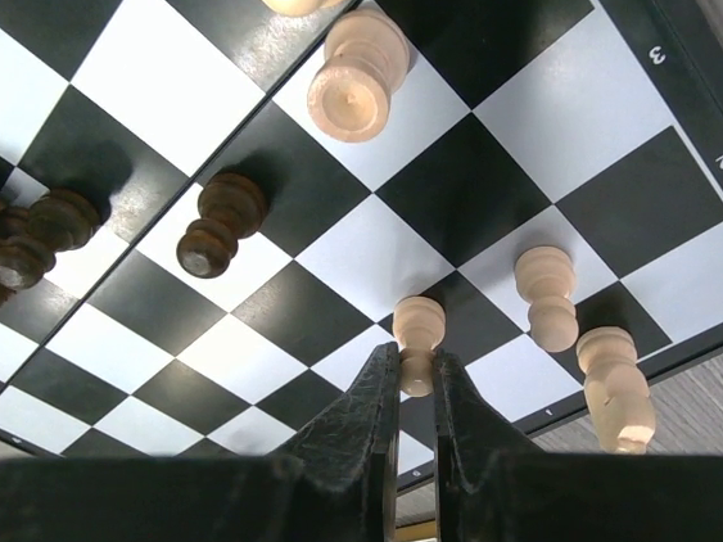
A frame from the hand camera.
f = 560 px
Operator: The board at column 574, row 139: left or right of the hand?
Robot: right
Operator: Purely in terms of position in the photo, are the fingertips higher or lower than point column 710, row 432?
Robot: higher
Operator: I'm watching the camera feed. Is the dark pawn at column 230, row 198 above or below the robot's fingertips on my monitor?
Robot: above
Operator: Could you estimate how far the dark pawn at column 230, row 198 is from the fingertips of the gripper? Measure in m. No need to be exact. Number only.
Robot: 0.06
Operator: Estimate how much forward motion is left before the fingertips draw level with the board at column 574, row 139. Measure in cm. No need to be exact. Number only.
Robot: 3
